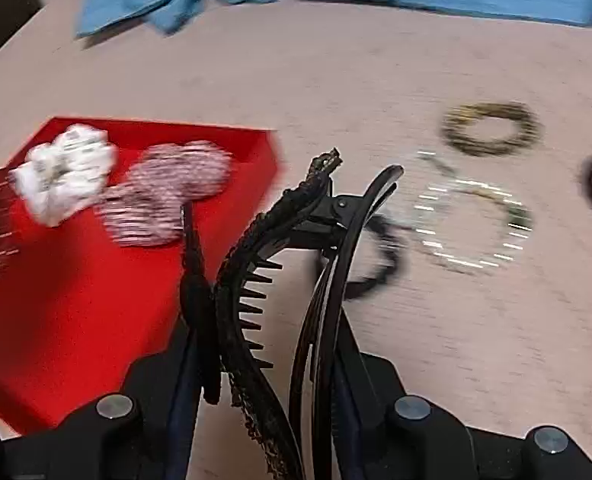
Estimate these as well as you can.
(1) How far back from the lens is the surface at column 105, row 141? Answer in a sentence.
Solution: From where the picture was taken, the surface at column 105, row 141 is about 36.6 cm away.
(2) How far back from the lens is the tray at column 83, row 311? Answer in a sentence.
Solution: From where the picture was taken, the tray at column 83, row 311 is about 27.3 cm away.
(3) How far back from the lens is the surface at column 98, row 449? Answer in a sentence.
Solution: From where the picture was taken, the surface at column 98, row 449 is about 6.7 cm away.
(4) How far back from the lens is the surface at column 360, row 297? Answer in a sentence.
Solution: From where the picture was taken, the surface at column 360, row 297 is about 24.8 cm away.
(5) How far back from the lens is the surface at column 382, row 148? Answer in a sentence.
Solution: From where the picture was taken, the surface at column 382, row 148 is about 31.2 cm away.
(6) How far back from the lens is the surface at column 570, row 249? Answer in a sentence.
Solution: From where the picture was taken, the surface at column 570, row 249 is about 23.2 cm away.
